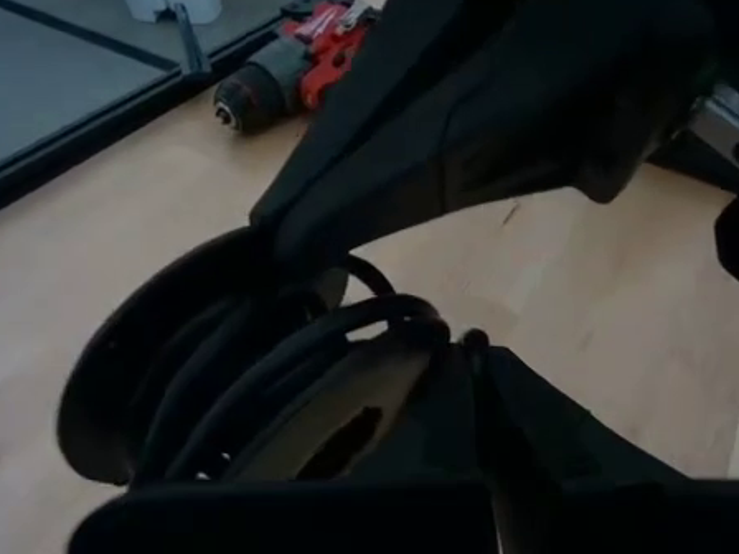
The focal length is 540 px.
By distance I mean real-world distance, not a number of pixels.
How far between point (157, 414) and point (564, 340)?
253 millimetres

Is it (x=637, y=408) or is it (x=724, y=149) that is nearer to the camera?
(x=724, y=149)

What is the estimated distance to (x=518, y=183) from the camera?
116 millimetres

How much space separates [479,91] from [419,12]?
0.022 meters

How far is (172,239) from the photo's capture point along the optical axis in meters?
0.370

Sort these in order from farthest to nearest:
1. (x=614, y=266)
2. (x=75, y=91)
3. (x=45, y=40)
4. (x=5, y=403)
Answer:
1. (x=45, y=40)
2. (x=75, y=91)
3. (x=614, y=266)
4. (x=5, y=403)

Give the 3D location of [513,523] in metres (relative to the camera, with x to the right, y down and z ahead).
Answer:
(0.022, 0.038, 0.080)

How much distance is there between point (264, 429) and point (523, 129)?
7.2 cm

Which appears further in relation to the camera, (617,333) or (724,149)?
(617,333)

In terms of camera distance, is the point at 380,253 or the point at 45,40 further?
the point at 45,40

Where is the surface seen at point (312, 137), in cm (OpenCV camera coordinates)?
(-1.1, -2.8, 10.9)

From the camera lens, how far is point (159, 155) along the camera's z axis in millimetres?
434

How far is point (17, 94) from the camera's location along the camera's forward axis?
1.952m

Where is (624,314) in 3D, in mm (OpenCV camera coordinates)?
(157, 23, 312)

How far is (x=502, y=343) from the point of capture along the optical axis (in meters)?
0.303

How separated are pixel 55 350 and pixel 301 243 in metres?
0.269

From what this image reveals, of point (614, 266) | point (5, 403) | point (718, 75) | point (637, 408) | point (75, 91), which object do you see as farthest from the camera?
point (75, 91)

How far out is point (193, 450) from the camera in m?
0.095

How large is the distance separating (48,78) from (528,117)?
2343 mm

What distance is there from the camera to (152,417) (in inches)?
4.15

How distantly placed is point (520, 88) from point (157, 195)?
0.356m

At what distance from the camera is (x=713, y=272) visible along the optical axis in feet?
1.086

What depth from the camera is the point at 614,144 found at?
0.111 metres
